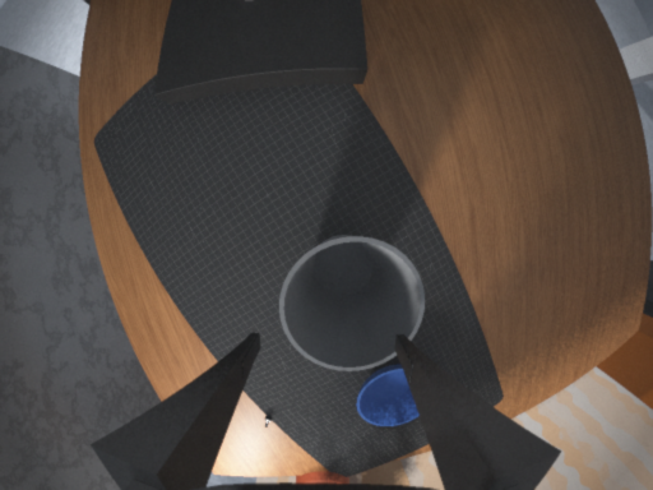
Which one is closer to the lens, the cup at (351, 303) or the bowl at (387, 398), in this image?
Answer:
The cup is closest.
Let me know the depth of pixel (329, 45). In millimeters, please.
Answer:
Depth: 196 mm.
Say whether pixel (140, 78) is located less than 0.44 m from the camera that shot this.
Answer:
yes
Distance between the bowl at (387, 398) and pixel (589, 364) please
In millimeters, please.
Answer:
Approximately 418 mm.
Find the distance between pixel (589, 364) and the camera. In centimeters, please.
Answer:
Roughly 30 cm.
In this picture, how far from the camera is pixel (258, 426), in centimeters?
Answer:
I'd say 30 cm.
